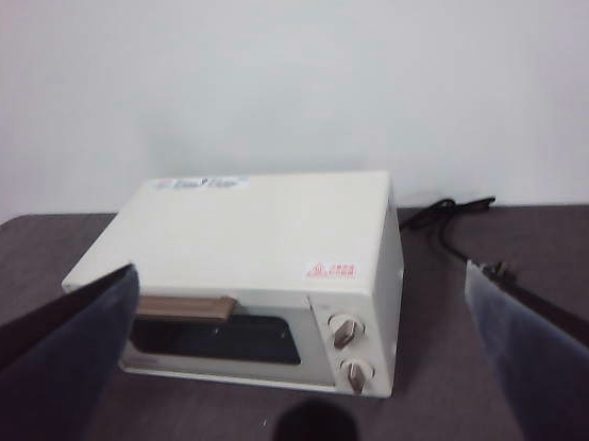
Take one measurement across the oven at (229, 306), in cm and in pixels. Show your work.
True size: about 26.6 cm
Edges: (223, 381), (242, 175)
Apparent size = sqrt((242 - 223)^2 + (381 - 175)^2) = 207 px
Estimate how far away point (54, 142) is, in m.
0.944
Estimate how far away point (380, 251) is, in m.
0.503
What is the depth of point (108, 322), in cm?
11.0
